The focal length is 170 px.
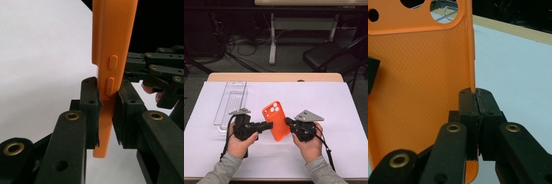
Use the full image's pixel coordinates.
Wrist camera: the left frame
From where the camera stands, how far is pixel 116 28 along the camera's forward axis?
0.073 metres

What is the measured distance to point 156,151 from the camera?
0.194ft

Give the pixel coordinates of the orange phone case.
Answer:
(113,46)

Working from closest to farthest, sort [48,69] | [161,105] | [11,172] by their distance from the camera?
[11,172] < [161,105] < [48,69]

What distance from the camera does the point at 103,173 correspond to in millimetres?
226

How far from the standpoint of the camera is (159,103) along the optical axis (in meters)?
0.167

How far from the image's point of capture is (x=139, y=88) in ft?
1.351

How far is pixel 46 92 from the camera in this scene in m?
0.253

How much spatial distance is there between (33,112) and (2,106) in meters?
0.037

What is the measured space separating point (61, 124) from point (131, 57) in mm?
117

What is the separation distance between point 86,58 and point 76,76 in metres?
0.072

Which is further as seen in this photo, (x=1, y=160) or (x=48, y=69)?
(x=48, y=69)

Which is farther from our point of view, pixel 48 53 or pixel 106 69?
pixel 48 53

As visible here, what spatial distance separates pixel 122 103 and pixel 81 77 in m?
0.240

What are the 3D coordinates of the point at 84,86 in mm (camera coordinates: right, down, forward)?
(-4, -3, 101)

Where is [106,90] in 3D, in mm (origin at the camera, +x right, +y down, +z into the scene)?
(8, -1, 94)

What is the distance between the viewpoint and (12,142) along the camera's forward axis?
62 mm

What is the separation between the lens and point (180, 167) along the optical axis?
1.85 inches
